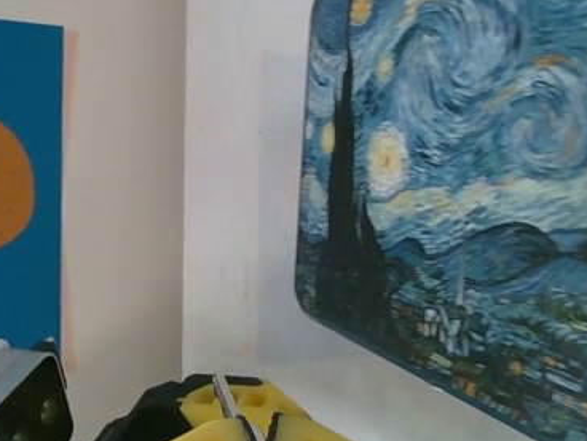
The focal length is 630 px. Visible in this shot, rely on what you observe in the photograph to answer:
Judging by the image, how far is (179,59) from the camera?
779 mm

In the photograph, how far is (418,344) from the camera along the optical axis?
178mm

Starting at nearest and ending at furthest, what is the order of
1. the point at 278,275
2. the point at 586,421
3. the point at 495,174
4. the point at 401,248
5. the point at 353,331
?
the point at 586,421
the point at 495,174
the point at 401,248
the point at 353,331
the point at 278,275

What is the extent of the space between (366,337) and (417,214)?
0.047 m

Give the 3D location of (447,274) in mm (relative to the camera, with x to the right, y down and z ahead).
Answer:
(41, 14, 168)

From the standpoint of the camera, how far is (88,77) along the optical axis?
734 millimetres

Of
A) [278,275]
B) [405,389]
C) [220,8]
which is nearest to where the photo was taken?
[405,389]

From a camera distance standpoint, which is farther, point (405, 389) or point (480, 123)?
point (405, 389)

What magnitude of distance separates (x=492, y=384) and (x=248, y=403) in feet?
0.487

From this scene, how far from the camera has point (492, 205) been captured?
154mm

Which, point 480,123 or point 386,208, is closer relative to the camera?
point 480,123

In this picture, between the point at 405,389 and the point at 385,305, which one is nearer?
the point at 385,305

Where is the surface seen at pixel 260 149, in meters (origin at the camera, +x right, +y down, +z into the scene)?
(-0.026, -0.056, 0.491)

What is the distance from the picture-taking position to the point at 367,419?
13.55 inches

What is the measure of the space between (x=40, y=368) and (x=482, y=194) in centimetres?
16.9

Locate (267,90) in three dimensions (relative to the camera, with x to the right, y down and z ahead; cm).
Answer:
(-2.1, -10.0, 48.2)

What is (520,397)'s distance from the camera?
0.145m

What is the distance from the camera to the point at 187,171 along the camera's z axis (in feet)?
2.264

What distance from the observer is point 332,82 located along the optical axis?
228 mm

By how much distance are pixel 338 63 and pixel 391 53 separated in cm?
3.3

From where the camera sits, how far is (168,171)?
77.0 centimetres

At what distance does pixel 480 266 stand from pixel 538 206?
0.075 feet
